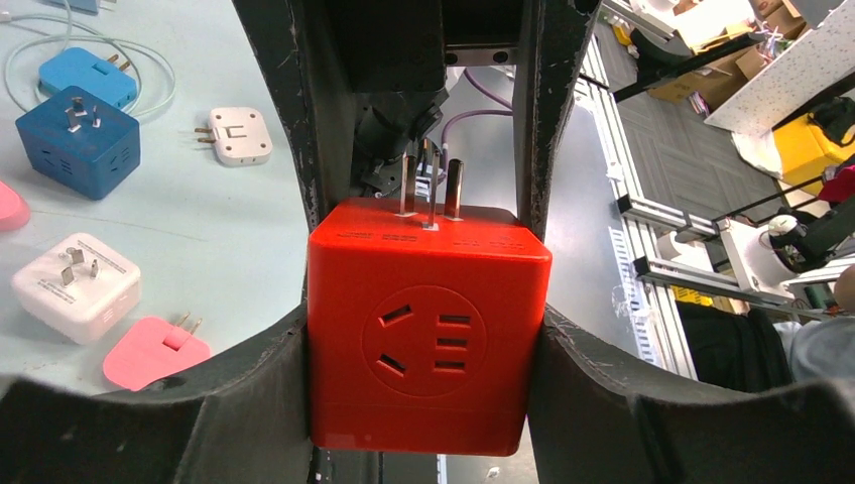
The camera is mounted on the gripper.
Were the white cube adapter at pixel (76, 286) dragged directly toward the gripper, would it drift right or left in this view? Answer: Right.
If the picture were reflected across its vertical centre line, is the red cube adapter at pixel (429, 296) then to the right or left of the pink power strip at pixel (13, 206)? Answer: Left.
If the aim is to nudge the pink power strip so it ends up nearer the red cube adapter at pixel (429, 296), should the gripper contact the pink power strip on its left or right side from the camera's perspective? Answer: Left.
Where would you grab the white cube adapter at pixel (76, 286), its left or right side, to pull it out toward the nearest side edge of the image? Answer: Left.
